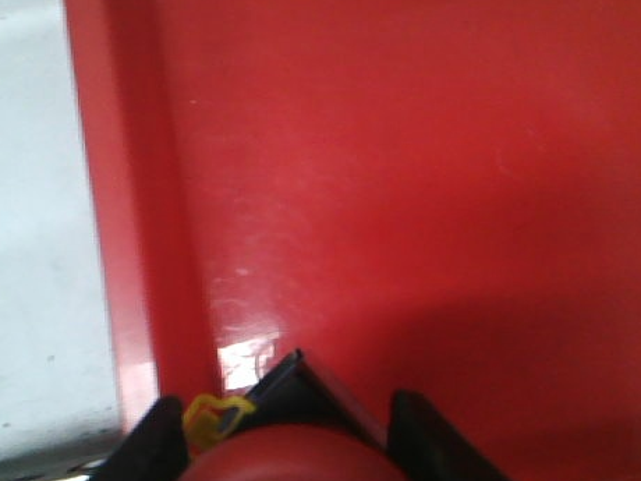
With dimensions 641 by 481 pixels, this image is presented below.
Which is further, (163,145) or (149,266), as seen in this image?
(163,145)

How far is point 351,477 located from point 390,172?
164 millimetres

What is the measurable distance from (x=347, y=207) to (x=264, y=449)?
0.156 m

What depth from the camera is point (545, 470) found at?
220 millimetres

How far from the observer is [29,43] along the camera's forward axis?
0.807 ft

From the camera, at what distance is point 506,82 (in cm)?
23.8

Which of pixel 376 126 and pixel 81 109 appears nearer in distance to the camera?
pixel 81 109

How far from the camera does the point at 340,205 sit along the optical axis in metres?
0.235

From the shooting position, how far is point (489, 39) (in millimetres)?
240

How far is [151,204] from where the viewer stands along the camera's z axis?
0.215 meters

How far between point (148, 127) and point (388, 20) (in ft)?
0.296

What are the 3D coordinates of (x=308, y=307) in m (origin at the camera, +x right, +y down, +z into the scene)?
(-0.004, 0.023, 0.230)

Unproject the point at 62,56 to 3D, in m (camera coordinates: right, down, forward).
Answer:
(-0.093, -0.066, 0.245)

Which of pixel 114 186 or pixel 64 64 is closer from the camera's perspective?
pixel 114 186

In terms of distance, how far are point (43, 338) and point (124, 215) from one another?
61 millimetres

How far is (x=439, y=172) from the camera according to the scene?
236mm

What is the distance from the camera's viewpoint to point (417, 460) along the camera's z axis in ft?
0.307

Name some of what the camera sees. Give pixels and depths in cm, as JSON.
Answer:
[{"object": "red tray", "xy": [445, 180], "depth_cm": 23.5}]
